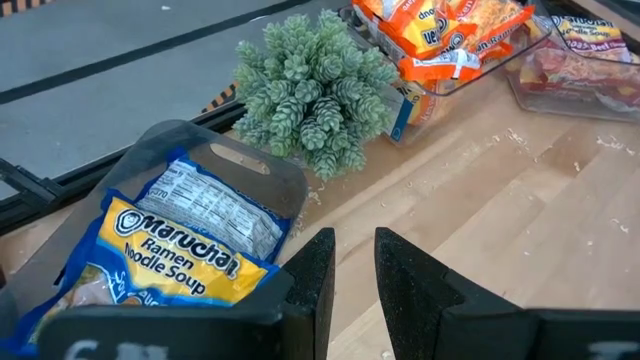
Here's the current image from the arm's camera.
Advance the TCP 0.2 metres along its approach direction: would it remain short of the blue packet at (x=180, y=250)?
No.

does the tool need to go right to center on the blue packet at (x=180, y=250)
No.

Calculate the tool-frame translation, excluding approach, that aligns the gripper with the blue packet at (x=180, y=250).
0.111 metres to the left and 0.066 metres down.

